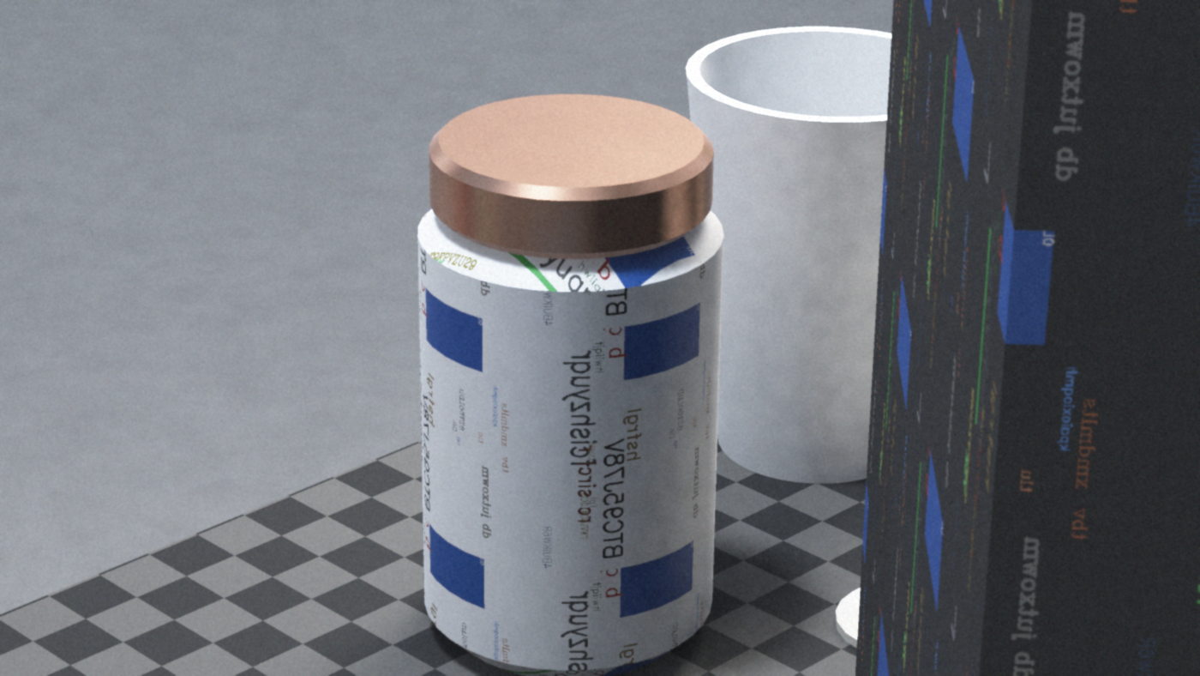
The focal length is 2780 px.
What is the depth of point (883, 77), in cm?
67.6
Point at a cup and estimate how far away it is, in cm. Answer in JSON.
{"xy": [796, 241], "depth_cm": 63.5}
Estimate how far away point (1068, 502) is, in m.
0.34
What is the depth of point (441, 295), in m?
0.56
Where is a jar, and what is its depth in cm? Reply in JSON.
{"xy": [569, 383], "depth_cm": 55.0}
